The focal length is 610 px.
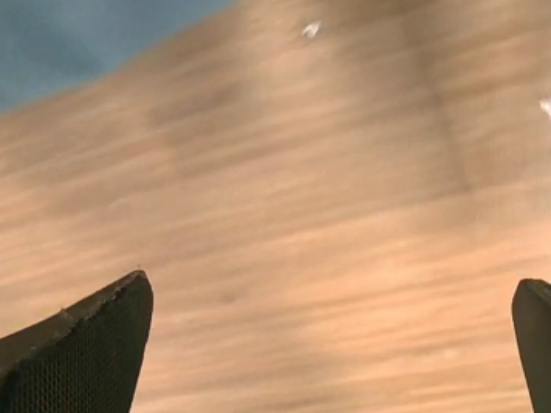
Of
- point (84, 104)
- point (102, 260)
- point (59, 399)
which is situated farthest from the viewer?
point (102, 260)

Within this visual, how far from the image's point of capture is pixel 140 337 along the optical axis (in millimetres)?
144

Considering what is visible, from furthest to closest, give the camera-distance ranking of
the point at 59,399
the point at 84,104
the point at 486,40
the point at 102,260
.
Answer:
1. the point at 102,260
2. the point at 84,104
3. the point at 486,40
4. the point at 59,399

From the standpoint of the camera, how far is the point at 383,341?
0.673 ft

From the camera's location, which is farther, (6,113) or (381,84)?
(6,113)

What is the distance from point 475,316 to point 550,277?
1.11 inches

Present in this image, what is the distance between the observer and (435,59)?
131mm

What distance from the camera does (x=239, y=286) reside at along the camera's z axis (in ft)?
0.643

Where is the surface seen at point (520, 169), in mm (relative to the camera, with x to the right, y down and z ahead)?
(62, -9, 147)

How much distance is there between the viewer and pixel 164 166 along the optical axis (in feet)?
0.543

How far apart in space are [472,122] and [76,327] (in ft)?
0.315

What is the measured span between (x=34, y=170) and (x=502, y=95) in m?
0.124

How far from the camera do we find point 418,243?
171mm

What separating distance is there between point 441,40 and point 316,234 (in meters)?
0.068

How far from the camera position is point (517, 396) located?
218 mm

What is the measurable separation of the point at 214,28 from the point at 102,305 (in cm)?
6.3

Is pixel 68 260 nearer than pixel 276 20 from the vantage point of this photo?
No

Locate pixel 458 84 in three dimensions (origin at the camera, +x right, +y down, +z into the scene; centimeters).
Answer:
(4.2, -2.8, 13.4)

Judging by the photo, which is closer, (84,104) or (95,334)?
(95,334)

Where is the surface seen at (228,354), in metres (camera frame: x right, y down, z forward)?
(-0.017, 0.054, 0.224)

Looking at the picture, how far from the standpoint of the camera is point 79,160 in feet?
0.553

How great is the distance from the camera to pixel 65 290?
0.689 feet
